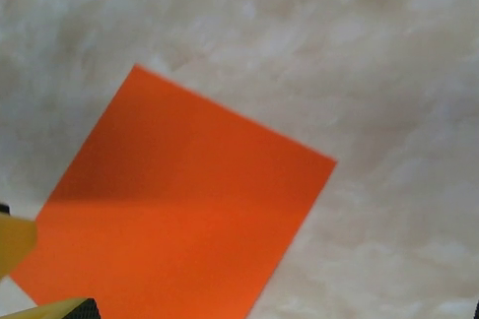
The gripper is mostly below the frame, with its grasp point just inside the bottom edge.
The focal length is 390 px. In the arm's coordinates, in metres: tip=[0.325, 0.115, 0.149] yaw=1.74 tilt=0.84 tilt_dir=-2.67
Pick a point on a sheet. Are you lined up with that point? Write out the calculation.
Sheet: at (177, 255)
Going straight down, the gripper lands at: (364, 310)
Gap right in the picture ~ -0.122 m
Gap up in the picture ~ 0.035 m
Picture right, in the arm's axes = (cos(yaw), sin(yaw)) = (cos(1.74), sin(1.74)) = (-0.168, 0.986)
Picture up, in the arm's axes = (-sin(yaw), cos(yaw)) = (-0.986, -0.168)
Move = gap right * picture right + gap up * picture up = -0.122 * (-0.168, 0.986) + 0.035 * (-0.986, -0.168) = (-0.014, -0.126) m
Goal = tip + move = (0.325, 0.115) + (-0.014, -0.126) = (0.311, -0.011) m
Distance to move = sqrt((-0.014)**2 + (-0.126)**2) = 0.127 m
Lined up (within 0.02 m)? 0.127 >= 0.02, so no
